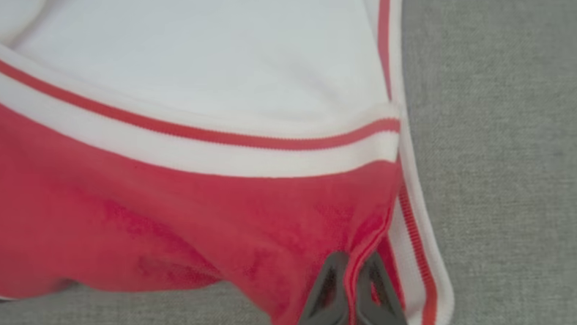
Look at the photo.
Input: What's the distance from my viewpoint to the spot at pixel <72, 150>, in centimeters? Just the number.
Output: 13.6
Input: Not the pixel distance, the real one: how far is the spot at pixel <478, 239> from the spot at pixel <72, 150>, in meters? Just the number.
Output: 0.140
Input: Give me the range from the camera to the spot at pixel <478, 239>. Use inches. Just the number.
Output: 4.3
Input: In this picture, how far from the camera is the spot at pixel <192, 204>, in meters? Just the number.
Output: 0.123
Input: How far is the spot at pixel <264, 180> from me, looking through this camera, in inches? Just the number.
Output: 4.8
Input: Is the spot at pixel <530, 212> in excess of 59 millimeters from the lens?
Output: Yes
